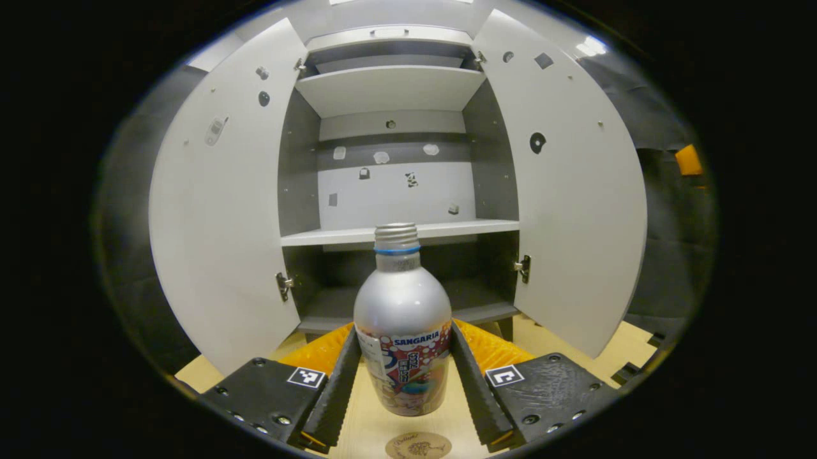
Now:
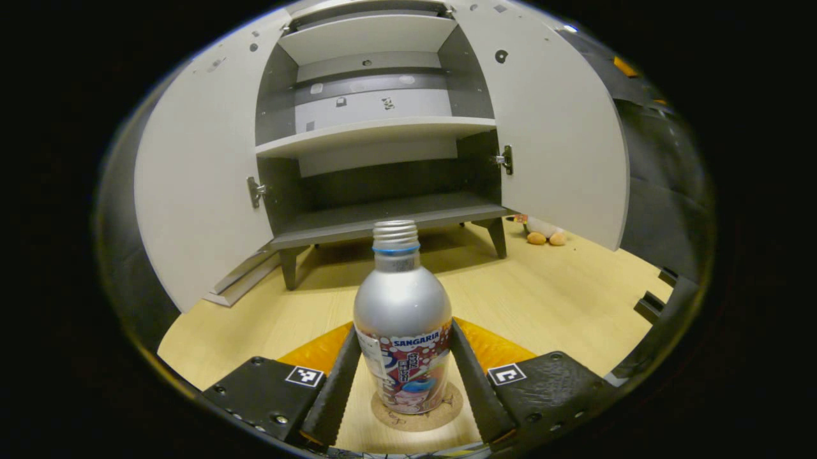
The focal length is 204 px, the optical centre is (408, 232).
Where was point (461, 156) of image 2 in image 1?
[480, 241]
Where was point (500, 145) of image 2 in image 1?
[520, 252]
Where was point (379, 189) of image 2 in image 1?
hidden
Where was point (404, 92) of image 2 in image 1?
[428, 166]
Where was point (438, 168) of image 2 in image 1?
[457, 251]
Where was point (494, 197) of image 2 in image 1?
[508, 294]
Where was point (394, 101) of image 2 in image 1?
[418, 177]
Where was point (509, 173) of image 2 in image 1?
[525, 281]
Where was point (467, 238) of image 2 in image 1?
hidden
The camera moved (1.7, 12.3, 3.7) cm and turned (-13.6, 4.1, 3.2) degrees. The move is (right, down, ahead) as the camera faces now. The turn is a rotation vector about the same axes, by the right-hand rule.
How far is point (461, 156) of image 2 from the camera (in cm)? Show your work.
Match in image 1: (480, 241)
Lens distortion: too large to triangulate
Depth by eye ≈ 50.8 cm
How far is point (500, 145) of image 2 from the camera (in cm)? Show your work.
Match in image 1: (520, 252)
Lens distortion: too large to triangulate
Depth by eye ≈ 31.4 cm
